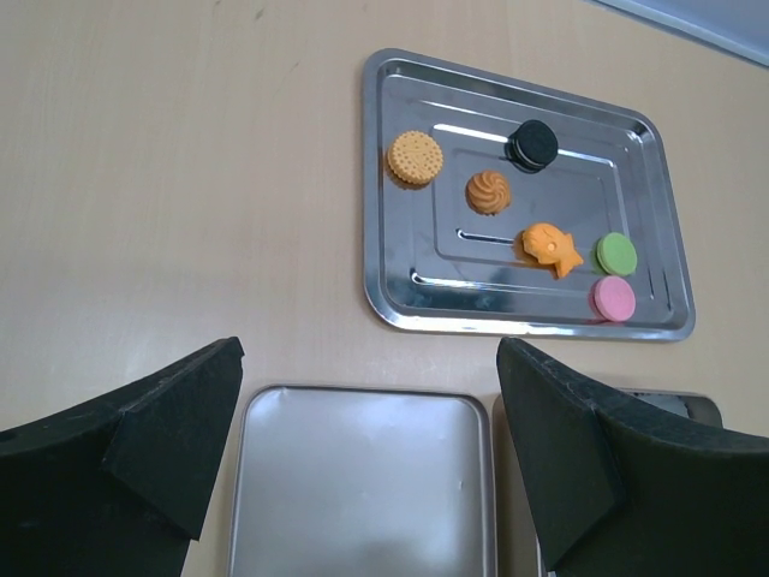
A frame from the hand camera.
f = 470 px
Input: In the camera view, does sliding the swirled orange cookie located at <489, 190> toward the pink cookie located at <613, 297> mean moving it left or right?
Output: right
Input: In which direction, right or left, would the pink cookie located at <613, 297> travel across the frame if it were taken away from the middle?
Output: right
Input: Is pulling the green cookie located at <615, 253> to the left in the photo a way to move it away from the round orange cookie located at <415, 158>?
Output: no
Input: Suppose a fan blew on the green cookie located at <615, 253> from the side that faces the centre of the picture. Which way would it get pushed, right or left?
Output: right
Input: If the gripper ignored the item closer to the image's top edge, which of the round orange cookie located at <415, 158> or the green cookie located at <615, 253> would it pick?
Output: the green cookie
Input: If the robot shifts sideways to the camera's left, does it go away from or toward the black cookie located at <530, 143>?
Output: away from
